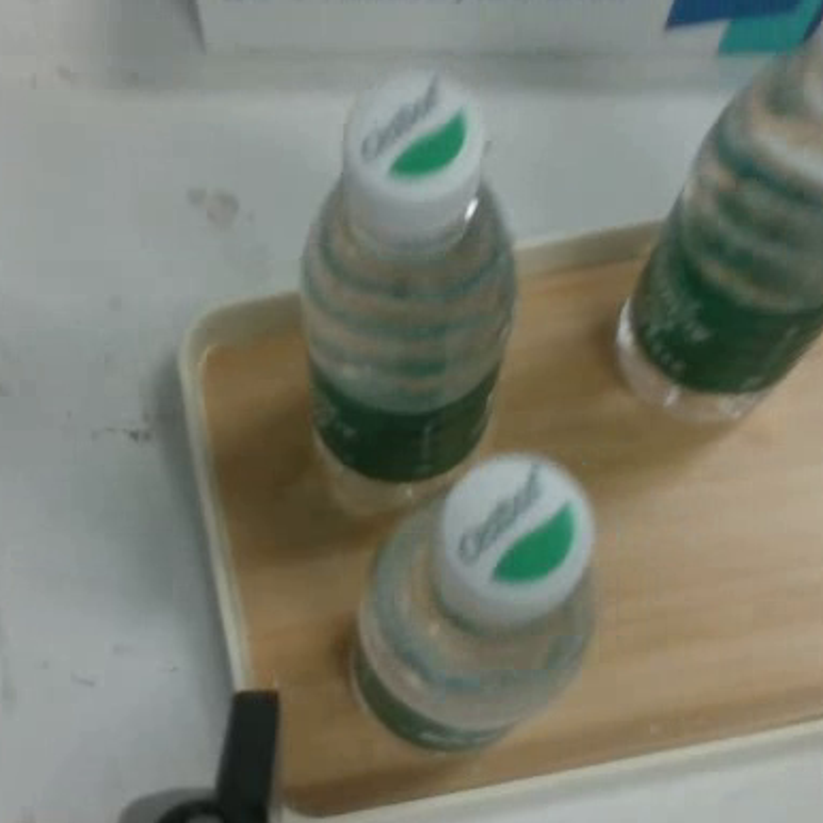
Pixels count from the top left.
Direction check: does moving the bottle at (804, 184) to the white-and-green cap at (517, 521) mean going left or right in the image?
Left
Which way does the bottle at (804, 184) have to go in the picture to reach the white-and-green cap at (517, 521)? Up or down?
Down
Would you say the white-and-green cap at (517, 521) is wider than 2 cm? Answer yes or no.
Yes
